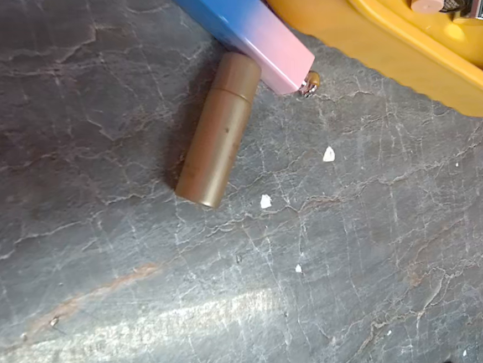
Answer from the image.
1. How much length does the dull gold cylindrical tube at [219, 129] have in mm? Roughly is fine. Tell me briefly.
Looks like 64 mm.
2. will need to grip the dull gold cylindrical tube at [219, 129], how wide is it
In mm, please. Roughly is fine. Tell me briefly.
About 20 mm.
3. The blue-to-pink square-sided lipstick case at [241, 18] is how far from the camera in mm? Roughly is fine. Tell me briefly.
It's 161 mm away.
